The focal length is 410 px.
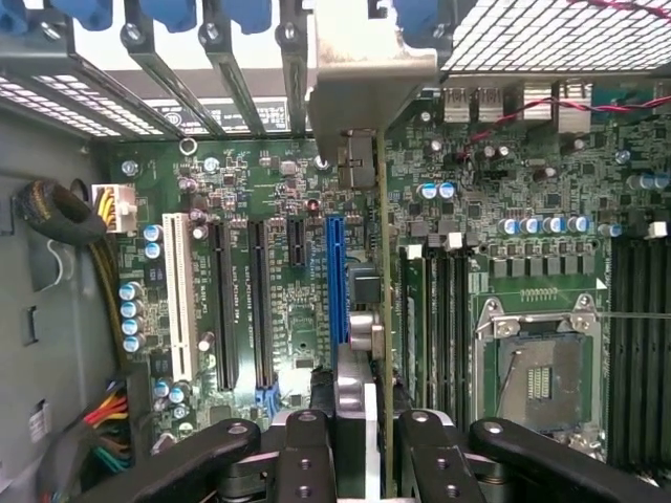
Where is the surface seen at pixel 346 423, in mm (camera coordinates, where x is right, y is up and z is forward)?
(3, -45, 109)

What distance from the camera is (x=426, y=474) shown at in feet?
0.261

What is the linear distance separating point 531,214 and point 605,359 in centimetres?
9.9

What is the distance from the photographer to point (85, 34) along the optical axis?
0.351 feet

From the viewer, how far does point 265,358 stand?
225mm

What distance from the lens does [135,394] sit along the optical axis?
20.5 centimetres

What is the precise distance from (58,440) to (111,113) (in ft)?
0.441

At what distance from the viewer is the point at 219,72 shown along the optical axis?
0.127 meters

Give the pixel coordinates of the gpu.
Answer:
(368,95)

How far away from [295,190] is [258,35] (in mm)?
114

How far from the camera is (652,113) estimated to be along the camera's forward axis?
0.712 ft

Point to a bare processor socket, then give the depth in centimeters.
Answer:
[541, 367], 23.8 centimeters

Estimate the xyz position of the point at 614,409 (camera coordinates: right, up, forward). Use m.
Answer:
(0.165, -0.090, 0.240)

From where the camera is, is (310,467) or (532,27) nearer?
(310,467)

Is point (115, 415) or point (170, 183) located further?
point (170, 183)

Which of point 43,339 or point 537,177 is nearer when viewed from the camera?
point 43,339

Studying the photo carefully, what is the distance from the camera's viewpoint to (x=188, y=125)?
0.626ft

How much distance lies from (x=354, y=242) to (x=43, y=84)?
0.487ft

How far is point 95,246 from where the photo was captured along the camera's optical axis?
0.661 ft
